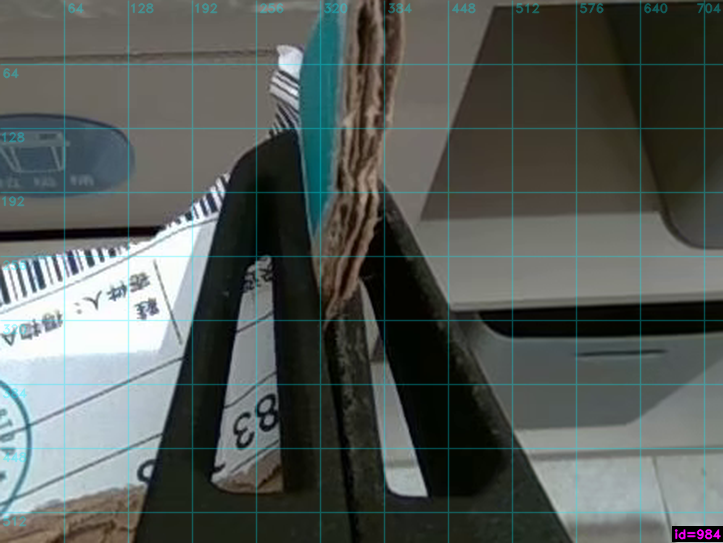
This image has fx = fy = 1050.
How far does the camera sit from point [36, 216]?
Close to 59.4 cm.
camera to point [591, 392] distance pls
Looks like 104.8 cm.
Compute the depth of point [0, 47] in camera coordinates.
41.9 cm, roughly.
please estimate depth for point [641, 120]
The camera is 84.4 cm from point [641, 120].
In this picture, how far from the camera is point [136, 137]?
51.7 cm or so.
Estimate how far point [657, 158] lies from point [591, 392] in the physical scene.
My estimate is 30.2 cm.
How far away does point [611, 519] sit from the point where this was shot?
Roughly 118.1 cm from the viewpoint.
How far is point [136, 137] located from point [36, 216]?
11.5 cm
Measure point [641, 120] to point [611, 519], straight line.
About 51.3 cm, straight-line.
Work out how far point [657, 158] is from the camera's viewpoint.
It's about 82.2 cm away.
